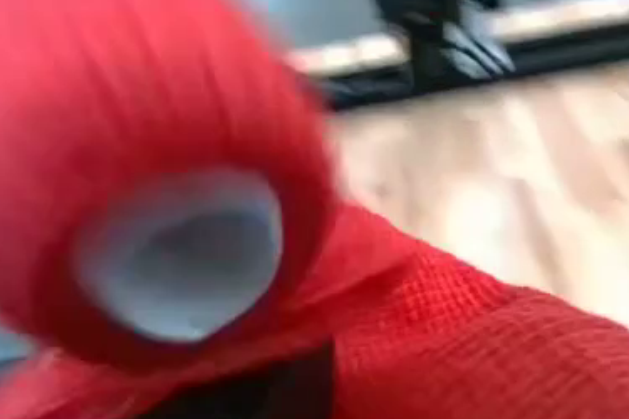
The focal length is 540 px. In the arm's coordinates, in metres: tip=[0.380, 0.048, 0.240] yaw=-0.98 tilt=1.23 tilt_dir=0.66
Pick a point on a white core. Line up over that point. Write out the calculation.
White core: pixel (173, 250)
Spot straight below the gripper: below the picture
Offset right in the picture: about -0.027 m
Offset up in the picture: about -0.020 m, ignoring height (the point only appears above the landing spot because of the viewpoint)
Picture right, in the arm's axes = (cos(yaw), sin(yaw)) = (cos(-0.98), sin(-0.98)) = (0.557, -0.830)
Picture up, in the arm's axes = (-sin(yaw), cos(yaw)) = (0.830, 0.557)
Move = offset right * picture right + offset up * picture up = -0.027 * (0.557, -0.830) + (-0.020) * (0.830, 0.557) = (-0.032, 0.011) m
Goal = tip + move = (0.380, 0.048) + (-0.032, 0.011) = (0.348, 0.059) m
Length of the move = sqrt((-0.032)^2 + 0.011^2) = 0.034 m
Lined up already (within 0.02 m)? 0.034 >= 0.02, so no
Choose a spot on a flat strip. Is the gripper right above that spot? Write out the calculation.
Flat strip: pixel (544, 384)
Spot straight below the gripper: below the picture
Offset right in the picture: about 0.019 m
Offset up in the picture: about -0.021 m, ignoring height (the point only appears above the landing spot because of the viewpoint)
Picture right, in the arm's axes = (cos(yaw), sin(yaw)) = (cos(-0.98), sin(-0.98)) = (0.557, -0.830)
Picture up, in the arm's axes = (-sin(yaw), cos(yaw)) = (0.830, 0.557)
Move = offset right * picture right + offset up * picture up = 0.019 * (0.557, -0.830) + (-0.021) * (0.830, 0.557) = (-0.007, -0.027) m
Goal = tip + move = (0.380, 0.048) + (-0.007, -0.027) = (0.373, 0.021) m
Length of the move = sqrt((-0.007)^2 + (-0.027)^2) = 0.028 m
Lined up (within 0.02 m)? 0.028 >= 0.02, so no
